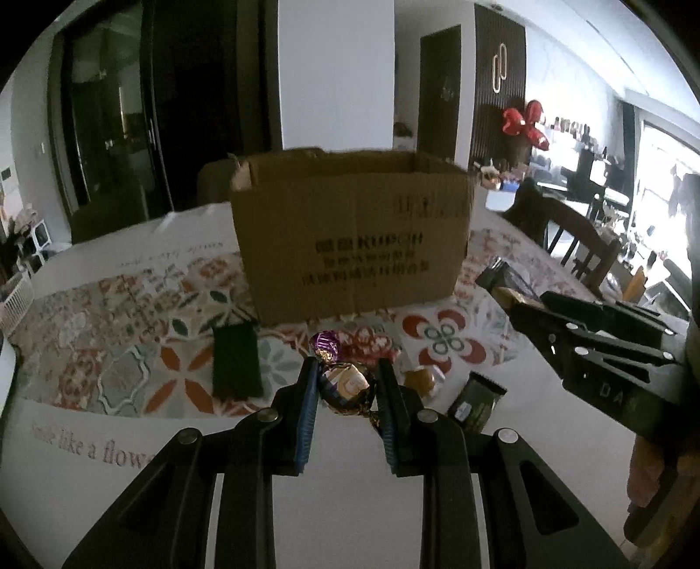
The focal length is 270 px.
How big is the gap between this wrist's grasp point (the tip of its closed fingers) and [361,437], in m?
0.093

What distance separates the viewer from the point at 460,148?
2213 millimetres

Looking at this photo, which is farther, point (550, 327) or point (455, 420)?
point (455, 420)

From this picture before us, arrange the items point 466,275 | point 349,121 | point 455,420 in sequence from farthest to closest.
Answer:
point 349,121 > point 466,275 > point 455,420

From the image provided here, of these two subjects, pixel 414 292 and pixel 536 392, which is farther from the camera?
pixel 414 292

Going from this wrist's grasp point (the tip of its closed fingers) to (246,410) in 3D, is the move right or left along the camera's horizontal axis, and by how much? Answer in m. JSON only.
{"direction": "left", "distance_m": 0.084}

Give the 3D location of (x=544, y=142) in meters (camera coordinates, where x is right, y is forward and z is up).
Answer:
(1.846, 1.687, 1.455)

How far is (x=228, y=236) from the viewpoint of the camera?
45.7 centimetres

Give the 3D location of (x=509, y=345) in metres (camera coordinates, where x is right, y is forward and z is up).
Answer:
(0.176, 0.251, -0.052)

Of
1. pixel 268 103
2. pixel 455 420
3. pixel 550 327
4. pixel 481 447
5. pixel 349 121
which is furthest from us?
pixel 349 121

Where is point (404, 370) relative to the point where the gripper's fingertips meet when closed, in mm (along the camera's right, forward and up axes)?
(53, 106, -31)

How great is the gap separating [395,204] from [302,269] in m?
0.100

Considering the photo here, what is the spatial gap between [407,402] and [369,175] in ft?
0.563

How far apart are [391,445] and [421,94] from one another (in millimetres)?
3757

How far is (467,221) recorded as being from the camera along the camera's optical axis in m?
0.243

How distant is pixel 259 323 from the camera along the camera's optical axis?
277 millimetres

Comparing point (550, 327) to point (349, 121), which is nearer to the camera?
point (550, 327)

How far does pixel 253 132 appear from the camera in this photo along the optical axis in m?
1.220

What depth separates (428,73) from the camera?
2283 mm

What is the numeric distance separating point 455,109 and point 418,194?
2.882 m

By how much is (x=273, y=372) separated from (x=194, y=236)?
0.385m

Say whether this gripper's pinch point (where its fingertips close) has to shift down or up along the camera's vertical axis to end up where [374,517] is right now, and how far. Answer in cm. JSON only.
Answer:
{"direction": "down", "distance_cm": 11.4}

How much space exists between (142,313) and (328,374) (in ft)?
1.086

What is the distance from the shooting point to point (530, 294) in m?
0.153

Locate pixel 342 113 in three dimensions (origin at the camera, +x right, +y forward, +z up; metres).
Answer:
(-0.022, 1.138, 0.938)

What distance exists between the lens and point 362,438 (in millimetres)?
187

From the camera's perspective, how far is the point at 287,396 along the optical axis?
0.291 feet
